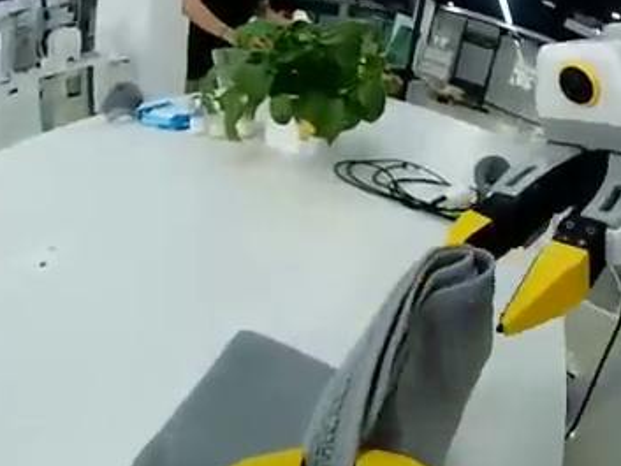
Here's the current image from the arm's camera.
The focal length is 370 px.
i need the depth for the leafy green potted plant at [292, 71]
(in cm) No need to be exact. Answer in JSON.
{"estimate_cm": 63}
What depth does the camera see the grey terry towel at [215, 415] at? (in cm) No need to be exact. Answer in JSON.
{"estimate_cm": 26}
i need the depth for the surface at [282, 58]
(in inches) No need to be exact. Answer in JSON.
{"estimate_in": 24}
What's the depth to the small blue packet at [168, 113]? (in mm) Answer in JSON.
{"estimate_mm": 852}
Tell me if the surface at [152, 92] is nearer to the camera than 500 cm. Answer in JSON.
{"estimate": true}
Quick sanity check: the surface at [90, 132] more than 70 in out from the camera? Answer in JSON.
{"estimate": false}
